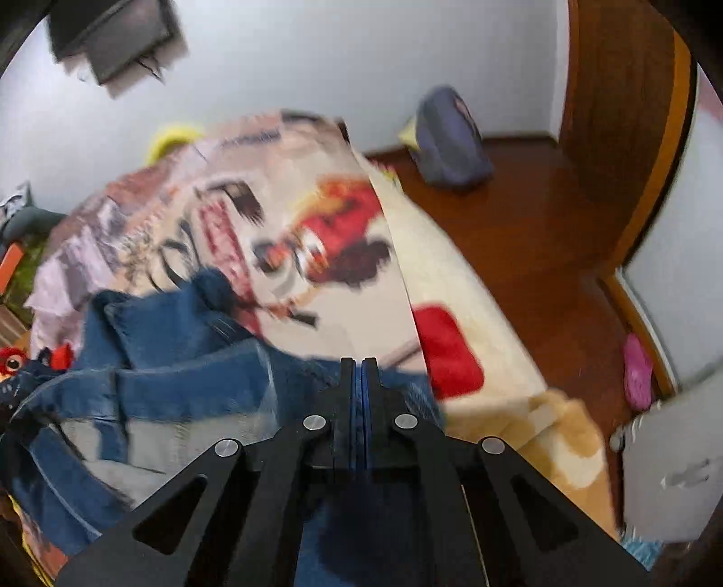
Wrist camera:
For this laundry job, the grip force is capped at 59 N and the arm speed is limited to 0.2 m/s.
Operator: depth from camera for the grey backpack at (452, 140)
No need to be exact.
Robot: Approximately 1.00 m
Operator: What's the z-distance of the wooden floor at (542, 248) from the camera? No need to be exact.
Robot: Approximately 0.87 m
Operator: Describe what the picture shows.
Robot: A black gripper is held over blue denim clothing lying on a bed with a printed cover, in a room with a reddish-brown floor and pale walls.
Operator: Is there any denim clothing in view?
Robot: Yes, there is.
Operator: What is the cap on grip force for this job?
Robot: 59 N
